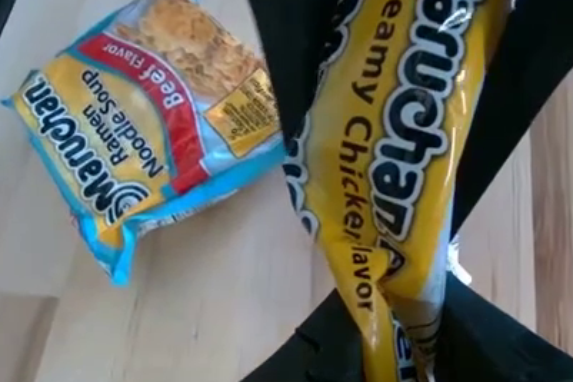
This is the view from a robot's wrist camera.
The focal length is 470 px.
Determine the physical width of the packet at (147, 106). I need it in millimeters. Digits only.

108

